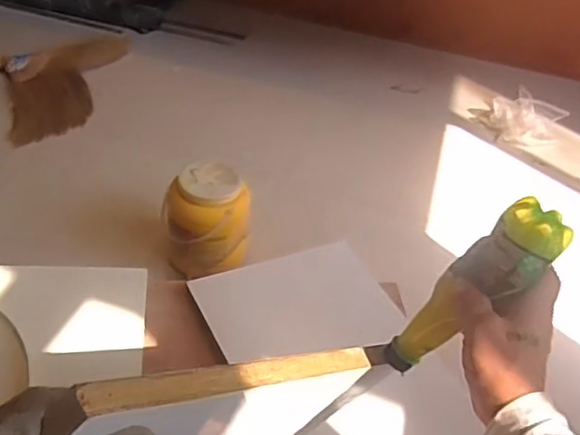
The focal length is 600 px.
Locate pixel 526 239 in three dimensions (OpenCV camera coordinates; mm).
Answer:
(179, 18, 482)

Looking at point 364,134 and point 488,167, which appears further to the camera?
point 364,134

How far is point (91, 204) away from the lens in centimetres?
130.4

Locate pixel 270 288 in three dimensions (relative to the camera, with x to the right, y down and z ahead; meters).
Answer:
(-0.036, 0.125, 1.040)

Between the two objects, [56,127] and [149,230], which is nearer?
[149,230]

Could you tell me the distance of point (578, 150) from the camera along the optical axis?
1710 mm

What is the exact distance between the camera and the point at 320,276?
1066mm

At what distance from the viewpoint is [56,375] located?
0.850 metres

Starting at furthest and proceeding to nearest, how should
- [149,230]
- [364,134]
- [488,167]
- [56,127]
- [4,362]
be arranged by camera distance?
1. [364,134]
2. [488,167]
3. [56,127]
4. [149,230]
5. [4,362]

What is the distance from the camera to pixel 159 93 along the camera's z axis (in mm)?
1631

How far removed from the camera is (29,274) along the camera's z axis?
954mm

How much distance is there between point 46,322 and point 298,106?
106.2 cm

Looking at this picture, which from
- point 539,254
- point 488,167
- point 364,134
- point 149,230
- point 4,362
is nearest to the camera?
point 539,254

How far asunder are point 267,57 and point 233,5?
0.760 ft

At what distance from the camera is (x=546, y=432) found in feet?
1.371

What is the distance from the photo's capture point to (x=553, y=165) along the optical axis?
1634 mm

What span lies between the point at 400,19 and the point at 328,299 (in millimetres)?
1324

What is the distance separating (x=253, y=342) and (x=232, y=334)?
0.120 feet

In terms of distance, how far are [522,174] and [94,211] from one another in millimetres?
1025

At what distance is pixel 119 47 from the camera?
5.770ft

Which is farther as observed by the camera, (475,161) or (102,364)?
(475,161)

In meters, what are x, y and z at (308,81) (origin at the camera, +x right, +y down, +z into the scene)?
(0.048, -0.403, 1.833)

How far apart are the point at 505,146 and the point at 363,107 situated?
39.8 centimetres
